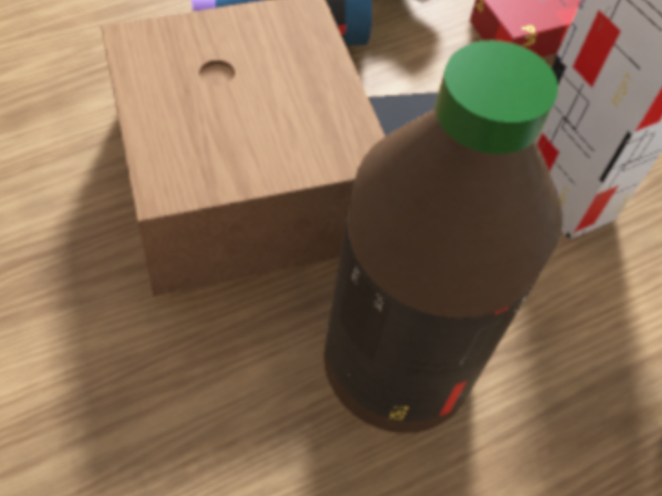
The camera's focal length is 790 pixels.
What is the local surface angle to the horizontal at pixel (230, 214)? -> 89°
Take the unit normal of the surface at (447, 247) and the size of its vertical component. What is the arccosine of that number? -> 60°
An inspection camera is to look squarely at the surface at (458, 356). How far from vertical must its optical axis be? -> 90°
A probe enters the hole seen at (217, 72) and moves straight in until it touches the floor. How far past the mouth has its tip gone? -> 0.3 centimetres
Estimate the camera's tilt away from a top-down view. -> 33°
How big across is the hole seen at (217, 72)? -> 1.7 centimetres
